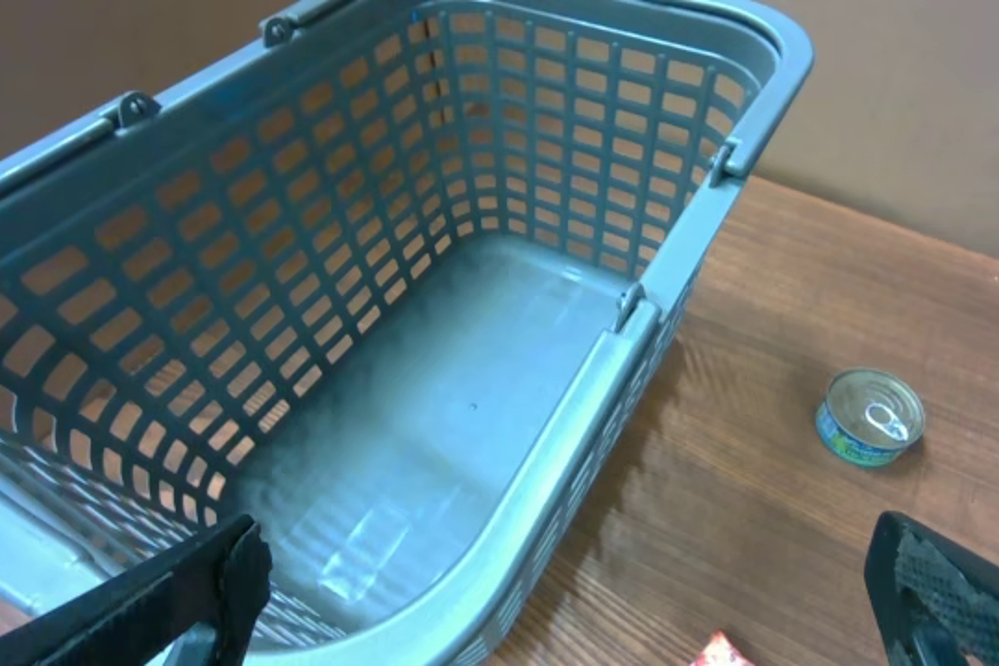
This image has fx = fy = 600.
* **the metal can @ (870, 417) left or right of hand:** Right.
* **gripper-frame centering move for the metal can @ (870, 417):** Right: 238 mm, down: 194 mm.
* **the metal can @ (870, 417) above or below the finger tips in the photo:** Above.
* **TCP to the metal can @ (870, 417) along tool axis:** 324 mm.
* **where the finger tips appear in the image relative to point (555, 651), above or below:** Above.
